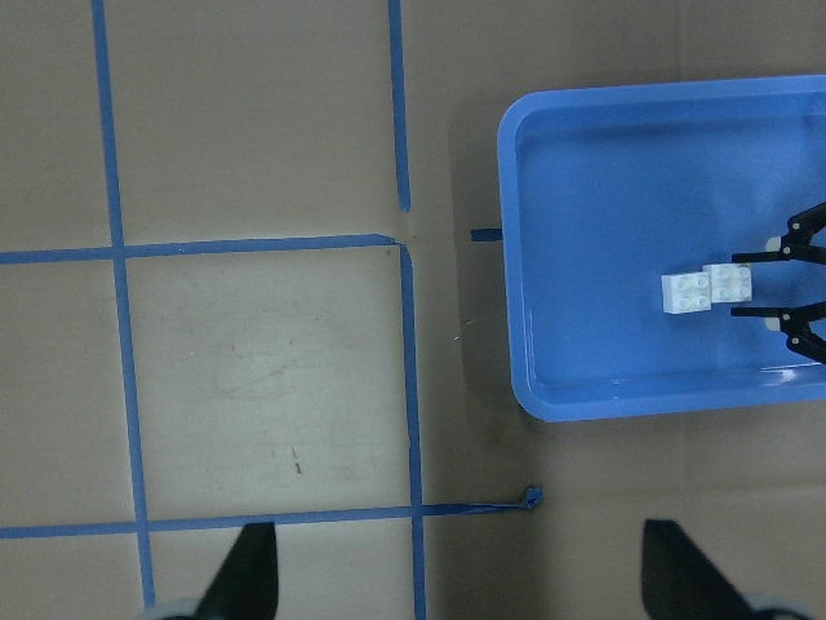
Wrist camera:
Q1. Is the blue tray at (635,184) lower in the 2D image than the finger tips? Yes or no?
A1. No.

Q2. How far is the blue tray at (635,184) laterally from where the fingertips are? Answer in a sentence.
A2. The TCP must translate sideways to align with the blue tray at (635,184), by 171 mm to the right.

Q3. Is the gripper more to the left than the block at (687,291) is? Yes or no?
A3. Yes

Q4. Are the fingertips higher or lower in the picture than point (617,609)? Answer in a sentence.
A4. In the picture, the fingertips appear higher than point (617,609).

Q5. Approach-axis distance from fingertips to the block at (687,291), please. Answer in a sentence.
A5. The forward distance from the fingertips along the gripper's axis to the block at (687,291) is 346 mm.

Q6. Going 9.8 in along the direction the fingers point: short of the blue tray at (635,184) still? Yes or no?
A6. Yes

